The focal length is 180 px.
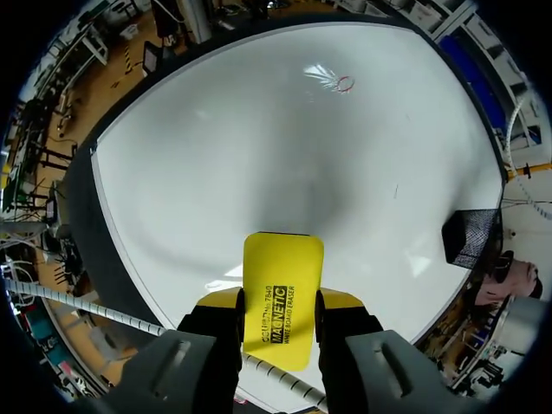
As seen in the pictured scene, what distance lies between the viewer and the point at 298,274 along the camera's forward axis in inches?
3.70

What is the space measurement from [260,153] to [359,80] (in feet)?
0.609

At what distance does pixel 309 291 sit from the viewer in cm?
9.3

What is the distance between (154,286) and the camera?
173mm

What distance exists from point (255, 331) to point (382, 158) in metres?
0.223

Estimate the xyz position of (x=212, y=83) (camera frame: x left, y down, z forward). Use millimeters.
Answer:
(83, -161, 188)

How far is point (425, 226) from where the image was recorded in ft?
0.631

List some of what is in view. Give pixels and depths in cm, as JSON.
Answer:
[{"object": "yellow rectangular eraser", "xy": [282, 276], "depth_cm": 9.4}]

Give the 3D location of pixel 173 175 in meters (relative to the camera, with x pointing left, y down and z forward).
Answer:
(0.115, -0.036, 0.181)

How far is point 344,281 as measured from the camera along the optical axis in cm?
18.4

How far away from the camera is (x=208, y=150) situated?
0.184 m

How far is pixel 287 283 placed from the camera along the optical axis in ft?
0.306

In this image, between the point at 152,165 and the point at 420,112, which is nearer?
the point at 152,165

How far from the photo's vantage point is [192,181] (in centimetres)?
18.2

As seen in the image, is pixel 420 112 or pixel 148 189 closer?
pixel 148 189

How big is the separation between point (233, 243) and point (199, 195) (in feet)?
0.205

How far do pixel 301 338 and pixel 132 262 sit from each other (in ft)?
0.716
